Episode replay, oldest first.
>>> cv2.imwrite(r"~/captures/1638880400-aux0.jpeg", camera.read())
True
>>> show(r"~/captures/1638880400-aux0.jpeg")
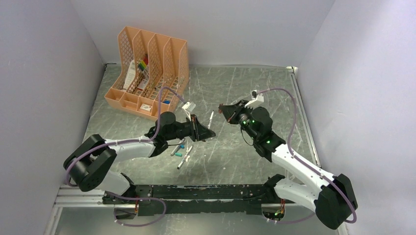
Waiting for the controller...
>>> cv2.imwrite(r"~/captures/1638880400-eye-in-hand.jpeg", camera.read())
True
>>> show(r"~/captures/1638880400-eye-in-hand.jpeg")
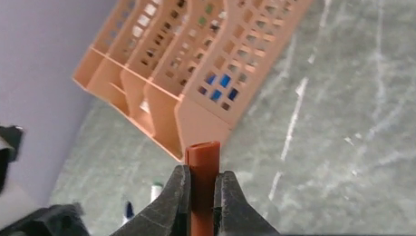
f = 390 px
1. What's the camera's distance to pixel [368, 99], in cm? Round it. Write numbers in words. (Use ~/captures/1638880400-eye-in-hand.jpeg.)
Thirty-eight centimetres
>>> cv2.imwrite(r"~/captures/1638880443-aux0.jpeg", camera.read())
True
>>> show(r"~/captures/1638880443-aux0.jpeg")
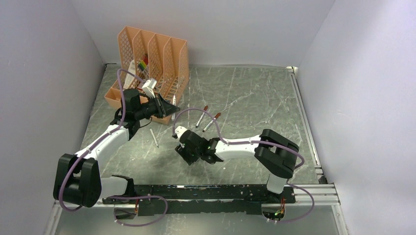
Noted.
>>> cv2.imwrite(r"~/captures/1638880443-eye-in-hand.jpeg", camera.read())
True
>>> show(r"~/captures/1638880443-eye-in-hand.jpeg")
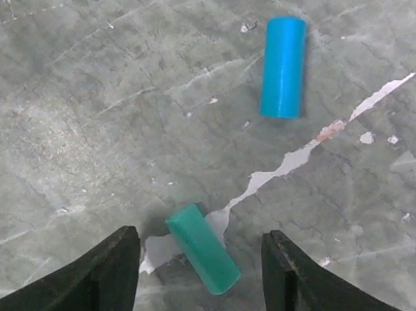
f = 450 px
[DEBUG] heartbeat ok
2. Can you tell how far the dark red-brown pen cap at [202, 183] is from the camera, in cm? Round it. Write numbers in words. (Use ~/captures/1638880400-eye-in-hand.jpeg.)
Fourteen centimetres
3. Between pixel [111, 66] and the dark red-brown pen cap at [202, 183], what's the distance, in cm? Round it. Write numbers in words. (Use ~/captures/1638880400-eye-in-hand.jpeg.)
Fifty-three centimetres
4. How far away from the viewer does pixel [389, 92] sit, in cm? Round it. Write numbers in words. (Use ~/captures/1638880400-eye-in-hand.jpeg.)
Thirty-seven centimetres
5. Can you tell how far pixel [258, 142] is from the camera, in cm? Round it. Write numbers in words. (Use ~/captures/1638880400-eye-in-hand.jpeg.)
Forty-five centimetres
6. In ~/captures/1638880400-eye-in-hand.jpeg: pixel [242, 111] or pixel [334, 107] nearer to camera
Pixel [334, 107]
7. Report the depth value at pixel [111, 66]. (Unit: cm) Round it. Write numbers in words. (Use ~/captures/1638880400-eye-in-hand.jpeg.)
Sixty-three centimetres
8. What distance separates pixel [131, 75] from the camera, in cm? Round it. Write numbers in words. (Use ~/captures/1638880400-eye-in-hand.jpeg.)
Fifty-six centimetres
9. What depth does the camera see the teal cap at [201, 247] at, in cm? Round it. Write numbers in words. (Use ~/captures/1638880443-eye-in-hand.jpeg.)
Fifteen centimetres
